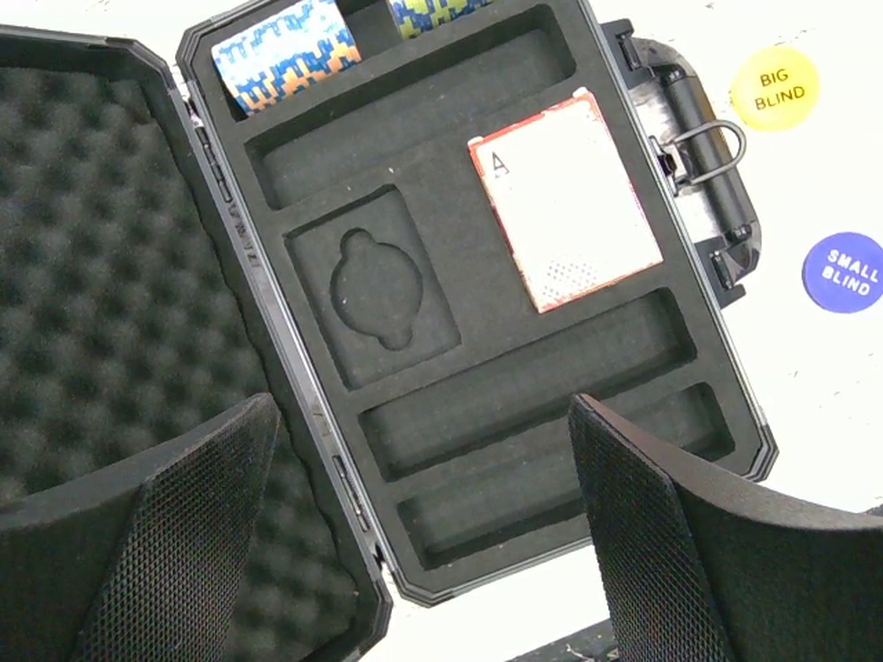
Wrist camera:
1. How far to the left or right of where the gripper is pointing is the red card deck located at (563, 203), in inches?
right by 2.5 in
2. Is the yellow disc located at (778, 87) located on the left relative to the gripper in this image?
no
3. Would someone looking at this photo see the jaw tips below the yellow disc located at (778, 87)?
yes
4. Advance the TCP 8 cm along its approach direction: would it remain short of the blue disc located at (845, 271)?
yes
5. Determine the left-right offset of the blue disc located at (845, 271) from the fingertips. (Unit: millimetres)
right by 240 mm
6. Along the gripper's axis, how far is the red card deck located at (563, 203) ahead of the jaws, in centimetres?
about 13.8 cm
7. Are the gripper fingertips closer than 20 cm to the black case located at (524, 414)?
yes
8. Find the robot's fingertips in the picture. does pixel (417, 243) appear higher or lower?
higher
